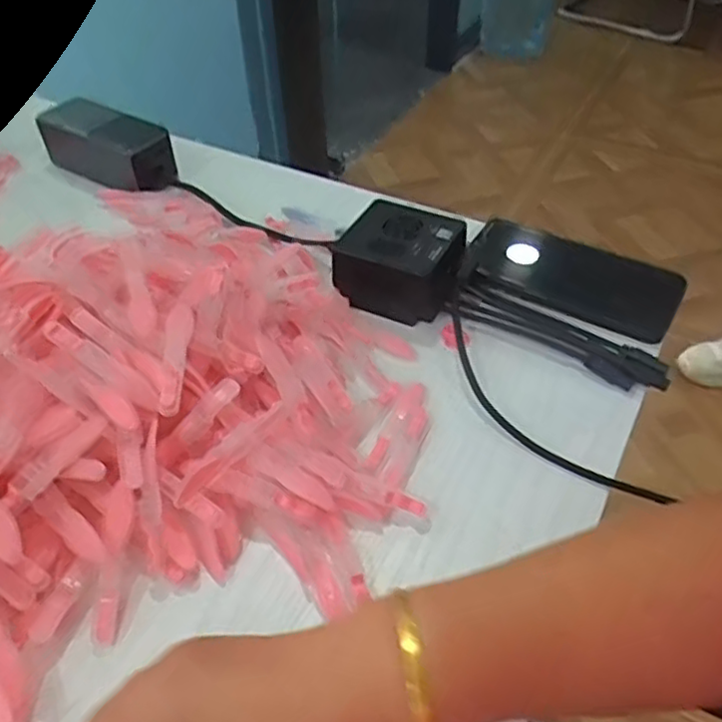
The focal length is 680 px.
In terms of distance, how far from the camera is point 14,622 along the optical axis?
0.326 metres

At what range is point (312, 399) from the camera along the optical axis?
1.312 feet

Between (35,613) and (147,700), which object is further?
(35,613)

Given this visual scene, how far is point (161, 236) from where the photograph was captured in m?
0.460

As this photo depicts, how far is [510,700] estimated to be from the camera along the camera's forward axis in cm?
26.6

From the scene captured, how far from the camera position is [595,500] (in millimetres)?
379

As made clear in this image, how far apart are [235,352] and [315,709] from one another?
21.1 centimetres

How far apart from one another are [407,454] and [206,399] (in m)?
0.122

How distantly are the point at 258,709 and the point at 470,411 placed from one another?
0.751ft

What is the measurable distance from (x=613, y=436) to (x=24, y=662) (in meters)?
0.338

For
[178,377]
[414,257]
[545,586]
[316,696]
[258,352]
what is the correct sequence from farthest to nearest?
[414,257] → [258,352] → [178,377] → [545,586] → [316,696]

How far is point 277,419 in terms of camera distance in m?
0.382

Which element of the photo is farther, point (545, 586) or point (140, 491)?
point (140, 491)

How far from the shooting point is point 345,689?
0.247 m

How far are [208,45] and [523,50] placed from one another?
136.2 cm

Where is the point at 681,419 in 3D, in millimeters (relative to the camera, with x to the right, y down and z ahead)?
(684, 124, 1444)

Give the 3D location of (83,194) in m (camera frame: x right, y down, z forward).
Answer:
(-0.249, -0.149, 0.608)

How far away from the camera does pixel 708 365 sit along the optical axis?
1.549 meters

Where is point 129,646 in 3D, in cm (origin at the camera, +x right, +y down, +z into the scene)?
(-11.3, 14.0, 33.1)

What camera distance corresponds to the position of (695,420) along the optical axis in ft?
4.749

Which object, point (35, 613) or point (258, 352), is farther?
point (258, 352)

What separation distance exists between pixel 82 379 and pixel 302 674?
0.674 ft

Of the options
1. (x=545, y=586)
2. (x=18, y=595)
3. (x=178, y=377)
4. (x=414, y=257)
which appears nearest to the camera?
(x=545, y=586)
